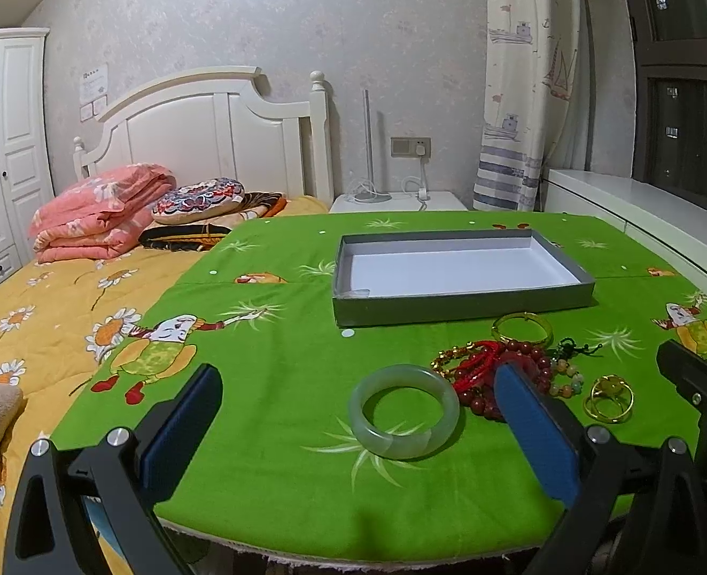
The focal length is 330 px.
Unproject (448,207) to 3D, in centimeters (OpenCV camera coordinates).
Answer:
(34.5, -28.7, 113.7)

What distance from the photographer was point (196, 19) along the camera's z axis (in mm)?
1026

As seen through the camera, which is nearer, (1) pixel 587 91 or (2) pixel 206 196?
(1) pixel 587 91

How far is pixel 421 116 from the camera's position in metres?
1.236

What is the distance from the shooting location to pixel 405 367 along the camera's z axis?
9.54 inches

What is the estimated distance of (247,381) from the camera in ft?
0.847

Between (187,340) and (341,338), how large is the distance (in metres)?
0.161

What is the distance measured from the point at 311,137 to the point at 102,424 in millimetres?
1315

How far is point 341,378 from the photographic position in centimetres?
25.8

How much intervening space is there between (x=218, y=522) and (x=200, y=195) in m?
1.091

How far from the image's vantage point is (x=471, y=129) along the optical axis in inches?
48.80

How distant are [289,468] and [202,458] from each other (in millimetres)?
63

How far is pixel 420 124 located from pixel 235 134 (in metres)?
0.808

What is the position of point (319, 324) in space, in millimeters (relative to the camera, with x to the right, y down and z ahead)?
(-33, 37, 324)

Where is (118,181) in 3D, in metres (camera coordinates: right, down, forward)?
(-0.950, -0.413, 1.029)

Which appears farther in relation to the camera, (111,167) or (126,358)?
(111,167)

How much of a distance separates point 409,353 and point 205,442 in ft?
0.593

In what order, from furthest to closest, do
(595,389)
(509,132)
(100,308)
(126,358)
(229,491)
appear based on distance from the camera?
(509,132), (100,308), (126,358), (595,389), (229,491)

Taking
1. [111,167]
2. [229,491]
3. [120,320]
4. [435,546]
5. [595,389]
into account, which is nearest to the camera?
[435,546]

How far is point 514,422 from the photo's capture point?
9.3cm

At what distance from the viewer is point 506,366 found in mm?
104

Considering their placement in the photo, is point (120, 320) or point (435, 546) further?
point (120, 320)

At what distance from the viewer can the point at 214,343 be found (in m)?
0.304
